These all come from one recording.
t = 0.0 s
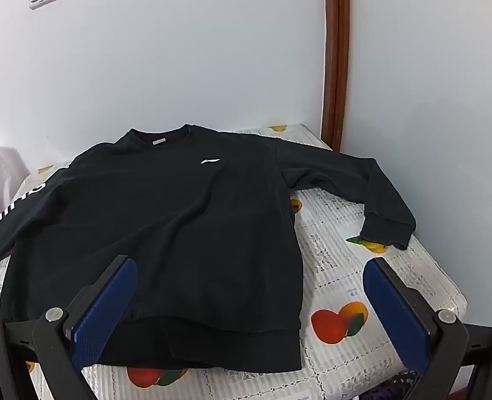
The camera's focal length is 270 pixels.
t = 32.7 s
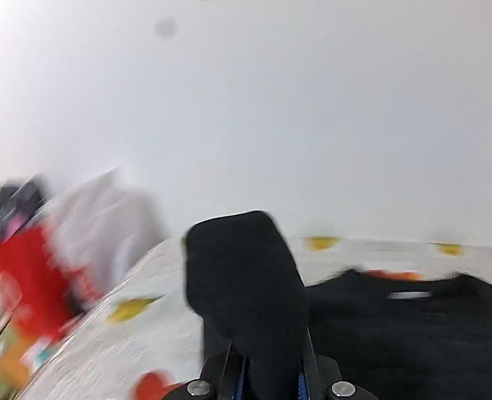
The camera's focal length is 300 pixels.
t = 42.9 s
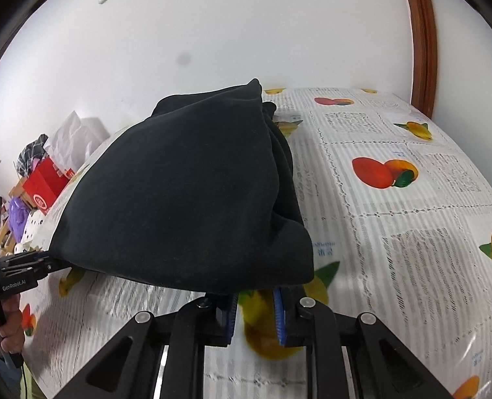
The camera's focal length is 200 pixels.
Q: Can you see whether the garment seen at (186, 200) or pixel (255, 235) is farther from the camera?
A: garment seen at (186, 200)
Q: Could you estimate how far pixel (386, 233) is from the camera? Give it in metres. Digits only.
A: 0.126
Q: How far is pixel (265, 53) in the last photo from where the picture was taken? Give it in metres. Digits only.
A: 0.393
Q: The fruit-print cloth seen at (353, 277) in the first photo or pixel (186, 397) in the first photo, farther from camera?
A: fruit-print cloth seen at (353, 277) in the first photo
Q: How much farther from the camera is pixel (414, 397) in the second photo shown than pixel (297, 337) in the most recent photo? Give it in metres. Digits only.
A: 0.111
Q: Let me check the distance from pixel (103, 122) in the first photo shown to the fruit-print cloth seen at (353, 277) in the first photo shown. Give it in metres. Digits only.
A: 0.756
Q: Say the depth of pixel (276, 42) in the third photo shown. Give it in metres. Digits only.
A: 0.369
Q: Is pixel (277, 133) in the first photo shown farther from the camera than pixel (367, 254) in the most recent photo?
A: Yes
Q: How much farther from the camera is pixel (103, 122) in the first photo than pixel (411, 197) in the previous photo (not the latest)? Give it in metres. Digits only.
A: 0.216
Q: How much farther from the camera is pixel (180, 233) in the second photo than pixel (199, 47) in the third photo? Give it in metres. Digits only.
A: 0.238
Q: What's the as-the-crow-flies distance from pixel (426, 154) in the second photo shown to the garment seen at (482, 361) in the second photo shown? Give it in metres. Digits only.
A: 0.363
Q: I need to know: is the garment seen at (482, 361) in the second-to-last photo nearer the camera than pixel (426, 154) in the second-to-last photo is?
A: Yes
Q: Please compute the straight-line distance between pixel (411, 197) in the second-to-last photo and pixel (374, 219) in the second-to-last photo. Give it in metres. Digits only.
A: 0.082
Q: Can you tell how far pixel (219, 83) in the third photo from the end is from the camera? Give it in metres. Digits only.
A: 0.709
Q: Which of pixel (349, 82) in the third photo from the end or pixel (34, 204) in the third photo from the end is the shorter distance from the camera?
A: pixel (34, 204) in the third photo from the end
